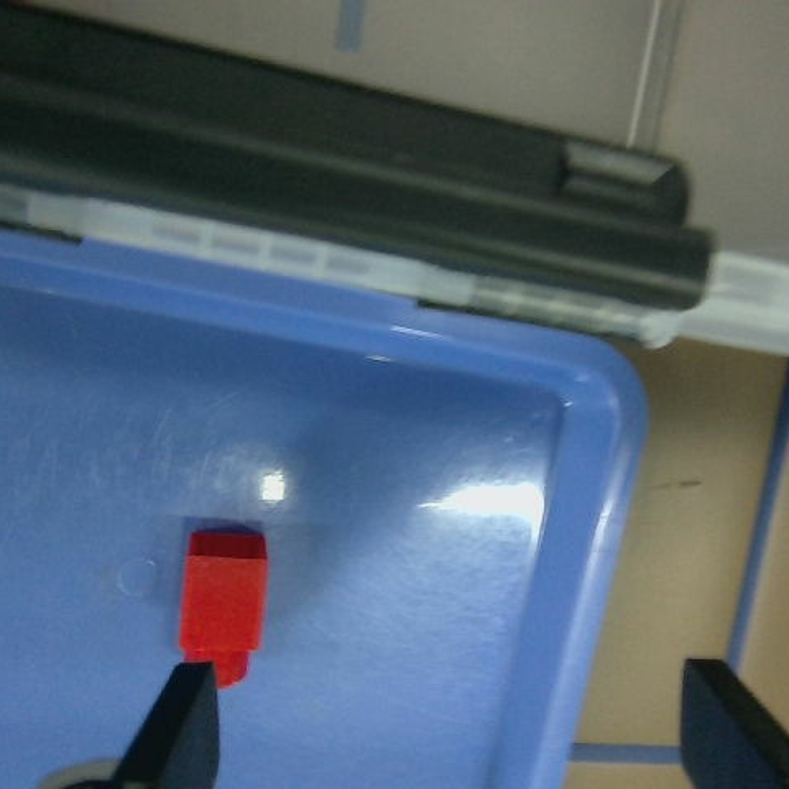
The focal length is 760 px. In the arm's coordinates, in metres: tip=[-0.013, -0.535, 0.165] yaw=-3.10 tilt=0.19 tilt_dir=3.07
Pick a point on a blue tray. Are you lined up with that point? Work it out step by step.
Blue tray: at (78, 403)
Where the gripper would land: (348, 481)
Offset right in the picture ≈ -0.108 m
Offset up in the picture ≈ 0.038 m
Picture right, in the arm's axes = (cos(yaw), sin(yaw)) = (cos(-3.10), sin(-3.10)) = (-0.999, -0.042)
Picture up, in the arm's axes = (-sin(yaw), cos(yaw)) = (0.042, -0.999)
Move = offset right × picture right + offset up × picture up = -0.108 × (-0.999, -0.042) + 0.038 × (0.042, -0.999) = (0.109, -0.033) m
New position = tip + move = (-0.013, -0.535) + (0.109, -0.033) = (0.096, -0.568) m
Distance to move = √(0.109² + (-0.033)²) = 0.114 m
Lined up (within 0.02 m)? 0.114 ≥ 0.02, so no
